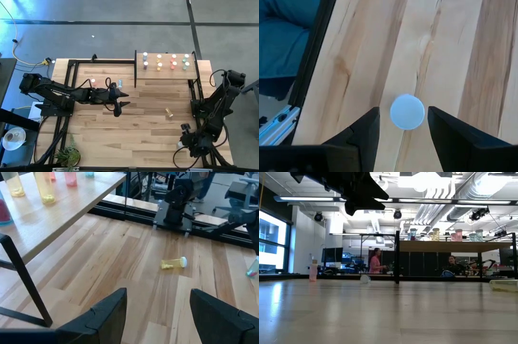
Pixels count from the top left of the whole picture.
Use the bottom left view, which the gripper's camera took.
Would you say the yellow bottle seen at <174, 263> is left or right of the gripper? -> Right for the yellow bottle seen at <174, 263>.
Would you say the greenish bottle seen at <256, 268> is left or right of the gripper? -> Right for the greenish bottle seen at <256, 268>.
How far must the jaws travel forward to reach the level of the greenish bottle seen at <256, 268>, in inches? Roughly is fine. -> Estimated 11 in.
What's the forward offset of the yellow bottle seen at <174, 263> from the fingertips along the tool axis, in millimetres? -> I'd say 303 mm.
